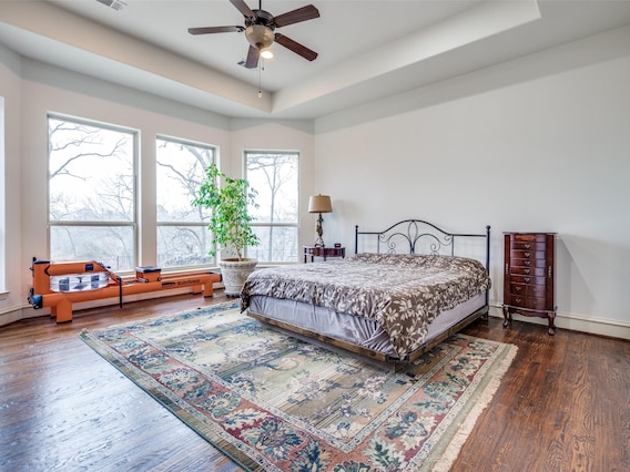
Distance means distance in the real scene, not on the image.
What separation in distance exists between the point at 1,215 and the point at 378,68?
15.4 feet

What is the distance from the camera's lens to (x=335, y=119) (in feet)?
18.5

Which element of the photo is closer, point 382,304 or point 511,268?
point 382,304

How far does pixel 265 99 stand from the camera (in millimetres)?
5534

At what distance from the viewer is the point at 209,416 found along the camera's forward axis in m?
1.90

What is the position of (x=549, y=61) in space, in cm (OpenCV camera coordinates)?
(258, -192, 349)

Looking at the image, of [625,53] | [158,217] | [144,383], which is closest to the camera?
[144,383]

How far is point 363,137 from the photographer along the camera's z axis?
5.24 m

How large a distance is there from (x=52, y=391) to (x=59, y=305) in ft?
6.34

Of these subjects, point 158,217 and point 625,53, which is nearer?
point 625,53

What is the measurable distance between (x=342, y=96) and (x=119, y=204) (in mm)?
3640

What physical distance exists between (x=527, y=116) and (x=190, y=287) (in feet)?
17.2

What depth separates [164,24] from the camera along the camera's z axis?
148 inches

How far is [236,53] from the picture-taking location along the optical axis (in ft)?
14.2

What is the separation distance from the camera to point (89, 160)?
4531mm

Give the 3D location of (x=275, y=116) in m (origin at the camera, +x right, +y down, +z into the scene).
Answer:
(-0.69, -2.12, 5.80)

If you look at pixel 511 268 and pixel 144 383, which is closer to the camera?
pixel 144 383

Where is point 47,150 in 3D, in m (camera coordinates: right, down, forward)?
(-3.28, -1.06, 4.08)

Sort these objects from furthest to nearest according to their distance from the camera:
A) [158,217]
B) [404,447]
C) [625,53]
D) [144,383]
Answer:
[158,217] → [625,53] → [144,383] → [404,447]

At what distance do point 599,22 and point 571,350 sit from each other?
10.2 feet

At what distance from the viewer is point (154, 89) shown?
4736 millimetres

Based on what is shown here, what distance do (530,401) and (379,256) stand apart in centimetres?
258

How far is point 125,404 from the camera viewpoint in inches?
80.1
